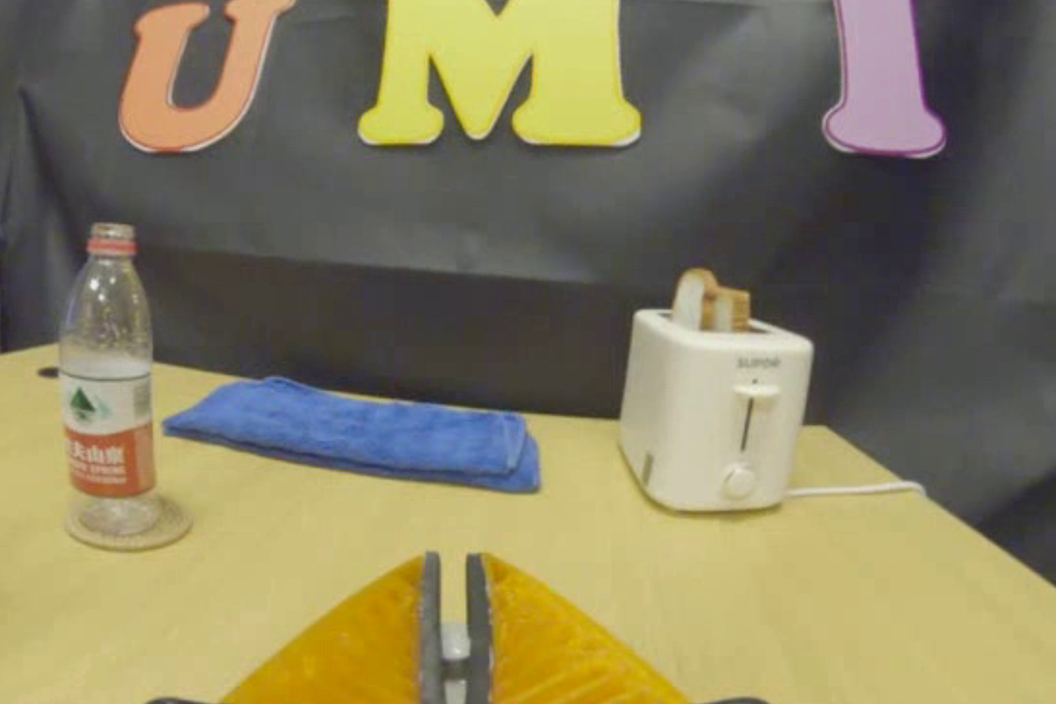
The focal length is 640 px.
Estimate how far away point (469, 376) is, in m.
0.784
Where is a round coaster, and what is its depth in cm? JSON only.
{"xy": [169, 527], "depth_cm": 39.3}
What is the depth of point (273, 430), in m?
0.580
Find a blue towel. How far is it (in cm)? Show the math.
Pixel: (271, 416)
Edge pixels: (195, 406), (537, 458)
Apparent size = sqrt((537 - 195)**2 + (458 - 406)**2) = 346 px
Physical size ~ 34.3 cm
Depth = focal length * physical size / apparent size = 640 * 34.3 / 346 = 63.4 cm
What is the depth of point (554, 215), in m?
0.702
